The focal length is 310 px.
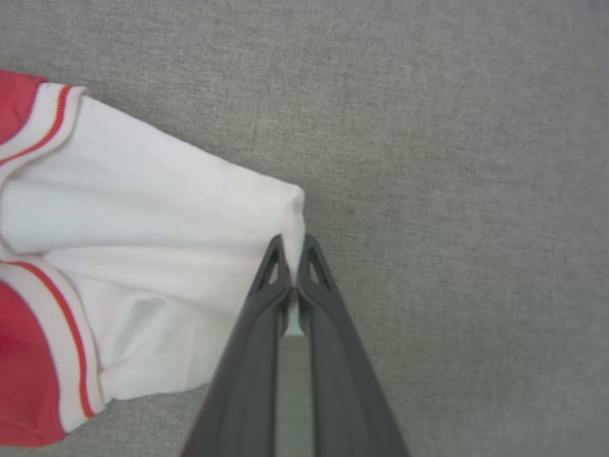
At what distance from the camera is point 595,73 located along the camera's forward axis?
0.155 m

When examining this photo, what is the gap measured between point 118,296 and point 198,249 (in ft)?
0.116

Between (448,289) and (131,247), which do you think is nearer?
(131,247)

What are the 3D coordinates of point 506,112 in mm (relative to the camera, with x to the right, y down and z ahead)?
(94, -54, 147)

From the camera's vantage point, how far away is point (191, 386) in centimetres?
12.0

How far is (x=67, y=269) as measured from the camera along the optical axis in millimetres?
116

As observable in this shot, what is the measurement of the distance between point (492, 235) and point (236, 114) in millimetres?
126

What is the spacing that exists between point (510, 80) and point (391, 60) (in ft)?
0.195

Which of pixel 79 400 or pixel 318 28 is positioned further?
pixel 318 28

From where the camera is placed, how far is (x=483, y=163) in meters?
0.143

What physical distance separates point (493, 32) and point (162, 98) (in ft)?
0.523

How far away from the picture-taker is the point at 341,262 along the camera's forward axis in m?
0.134

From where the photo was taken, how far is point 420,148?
141 mm

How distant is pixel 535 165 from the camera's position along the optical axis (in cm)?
14.6

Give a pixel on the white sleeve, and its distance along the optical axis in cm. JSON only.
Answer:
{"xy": [138, 209], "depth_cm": 11.4}

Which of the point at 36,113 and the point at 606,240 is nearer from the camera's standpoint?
the point at 36,113

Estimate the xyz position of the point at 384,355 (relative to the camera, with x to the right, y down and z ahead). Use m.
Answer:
(0.034, 0.054, 0.135)

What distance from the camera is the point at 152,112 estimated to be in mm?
128
